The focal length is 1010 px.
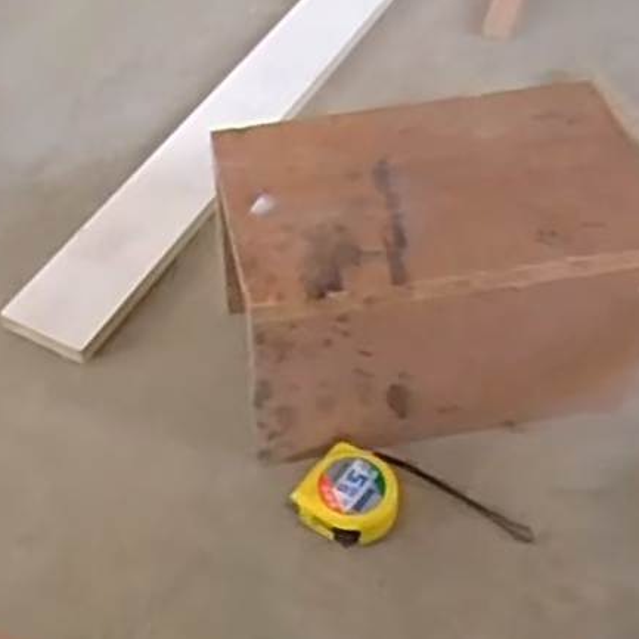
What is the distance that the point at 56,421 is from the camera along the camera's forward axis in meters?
0.824

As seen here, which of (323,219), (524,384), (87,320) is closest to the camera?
(323,219)

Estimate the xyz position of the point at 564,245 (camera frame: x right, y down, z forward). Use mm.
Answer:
(159, -49, 667)

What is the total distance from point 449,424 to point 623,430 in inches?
5.42

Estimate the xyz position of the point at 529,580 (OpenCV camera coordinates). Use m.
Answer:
(0.146, 0.182, 0.732)

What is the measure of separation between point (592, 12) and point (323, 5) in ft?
1.073

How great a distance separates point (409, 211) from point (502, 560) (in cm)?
25.8

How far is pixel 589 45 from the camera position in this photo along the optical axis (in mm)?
1127

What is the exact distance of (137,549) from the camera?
755mm

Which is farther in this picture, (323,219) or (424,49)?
(424,49)

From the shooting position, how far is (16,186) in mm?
1046

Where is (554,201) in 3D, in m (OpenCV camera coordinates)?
(0.157, -0.080, 0.685)

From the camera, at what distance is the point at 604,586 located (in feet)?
2.379

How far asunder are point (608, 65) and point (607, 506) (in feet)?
1.767

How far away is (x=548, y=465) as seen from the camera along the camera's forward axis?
797 millimetres

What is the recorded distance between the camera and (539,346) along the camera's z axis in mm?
744

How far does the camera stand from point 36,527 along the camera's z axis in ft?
2.527

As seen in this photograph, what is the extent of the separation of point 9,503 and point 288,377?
9.81 inches

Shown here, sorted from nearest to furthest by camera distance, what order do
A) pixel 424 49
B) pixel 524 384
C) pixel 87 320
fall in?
pixel 524 384, pixel 87 320, pixel 424 49

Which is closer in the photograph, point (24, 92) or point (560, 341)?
point (560, 341)

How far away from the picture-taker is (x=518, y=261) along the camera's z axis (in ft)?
2.164

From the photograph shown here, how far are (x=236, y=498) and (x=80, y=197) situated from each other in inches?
15.06

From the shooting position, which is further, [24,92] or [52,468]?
[24,92]
